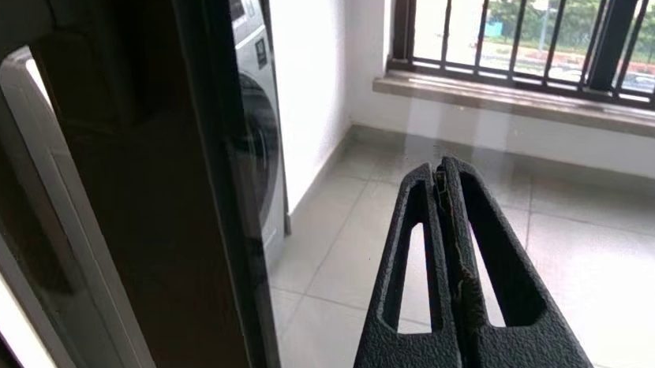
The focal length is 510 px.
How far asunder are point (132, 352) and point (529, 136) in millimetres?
1354

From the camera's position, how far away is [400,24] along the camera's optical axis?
1819 mm

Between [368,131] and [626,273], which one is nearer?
[626,273]

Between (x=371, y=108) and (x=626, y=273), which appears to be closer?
(x=626, y=273)

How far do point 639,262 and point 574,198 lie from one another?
1.006ft

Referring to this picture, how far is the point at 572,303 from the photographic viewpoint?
128.5 centimetres

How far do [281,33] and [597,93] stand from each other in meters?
1.108

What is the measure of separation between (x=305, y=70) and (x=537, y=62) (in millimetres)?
855

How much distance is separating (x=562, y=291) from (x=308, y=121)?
0.873 meters

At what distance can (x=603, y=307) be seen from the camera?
1264mm

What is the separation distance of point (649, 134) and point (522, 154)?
0.414m

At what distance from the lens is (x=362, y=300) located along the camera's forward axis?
134.8 centimetres

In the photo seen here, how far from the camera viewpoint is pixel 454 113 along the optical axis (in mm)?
1743

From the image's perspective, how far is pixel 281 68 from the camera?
1.285 meters

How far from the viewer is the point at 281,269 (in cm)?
144.9

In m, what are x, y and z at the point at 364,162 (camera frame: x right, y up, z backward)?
(0.135, 0.075, -1.785)

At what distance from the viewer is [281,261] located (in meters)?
1.472

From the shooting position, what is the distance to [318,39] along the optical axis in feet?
4.844

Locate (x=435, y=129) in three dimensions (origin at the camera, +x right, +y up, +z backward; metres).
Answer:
(0.395, 0.198, -1.813)

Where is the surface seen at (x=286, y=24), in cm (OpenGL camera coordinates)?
(-9.5, 38.9, -126.5)
